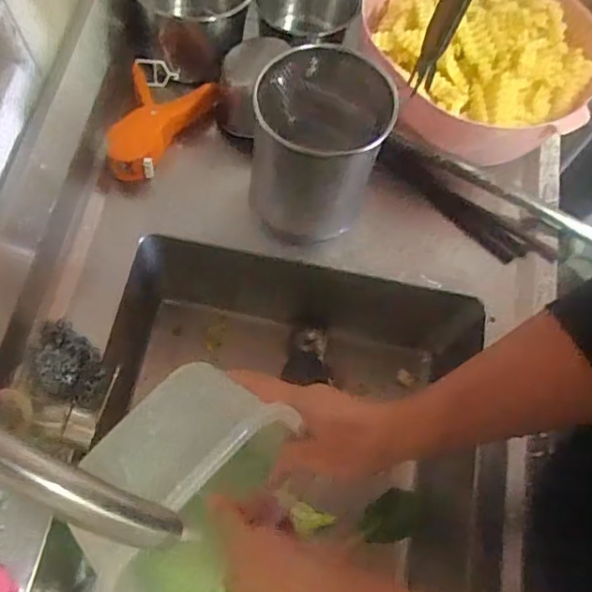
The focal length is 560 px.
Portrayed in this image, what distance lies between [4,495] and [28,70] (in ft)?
1.413

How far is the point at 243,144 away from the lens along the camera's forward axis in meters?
0.713

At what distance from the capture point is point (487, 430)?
394 millimetres

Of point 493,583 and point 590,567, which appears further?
point 493,583

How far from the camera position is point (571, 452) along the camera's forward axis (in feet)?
1.260

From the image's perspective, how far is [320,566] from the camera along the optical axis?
15.96 inches

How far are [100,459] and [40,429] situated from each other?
112 millimetres

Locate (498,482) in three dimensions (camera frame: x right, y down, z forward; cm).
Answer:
(20.0, 19.1, 58.0)

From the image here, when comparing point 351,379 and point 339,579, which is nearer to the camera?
point 339,579

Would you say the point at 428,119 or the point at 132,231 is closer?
the point at 428,119

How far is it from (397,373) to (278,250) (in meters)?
0.268

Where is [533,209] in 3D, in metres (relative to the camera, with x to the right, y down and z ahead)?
(0.266, -0.094, 0.708)

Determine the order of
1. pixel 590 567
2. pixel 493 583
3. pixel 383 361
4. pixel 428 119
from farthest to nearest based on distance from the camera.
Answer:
pixel 383 361
pixel 428 119
pixel 493 583
pixel 590 567

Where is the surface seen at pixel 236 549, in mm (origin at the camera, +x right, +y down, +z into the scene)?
(-48, 203, 424)

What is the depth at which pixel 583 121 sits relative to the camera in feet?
2.194

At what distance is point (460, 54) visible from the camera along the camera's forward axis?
68.5 centimetres

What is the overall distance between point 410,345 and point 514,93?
32.4 centimetres

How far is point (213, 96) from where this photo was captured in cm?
69.4

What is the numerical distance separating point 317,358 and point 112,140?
1.292ft

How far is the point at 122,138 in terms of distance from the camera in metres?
0.667

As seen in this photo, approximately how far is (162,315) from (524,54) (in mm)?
529

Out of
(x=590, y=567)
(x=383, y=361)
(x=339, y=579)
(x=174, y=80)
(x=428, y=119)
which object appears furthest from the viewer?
(x=383, y=361)

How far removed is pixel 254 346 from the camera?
2.732ft
